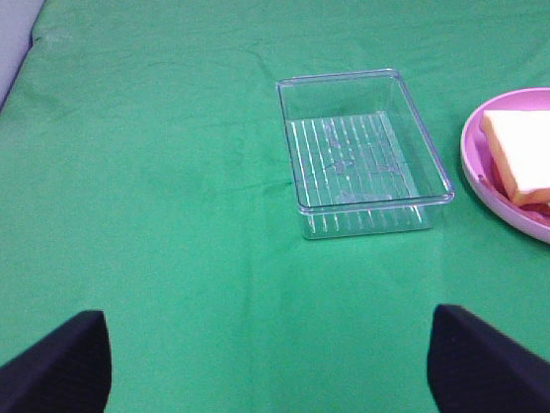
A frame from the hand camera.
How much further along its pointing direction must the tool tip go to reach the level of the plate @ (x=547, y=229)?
273 millimetres
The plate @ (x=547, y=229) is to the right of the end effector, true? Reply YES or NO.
YES
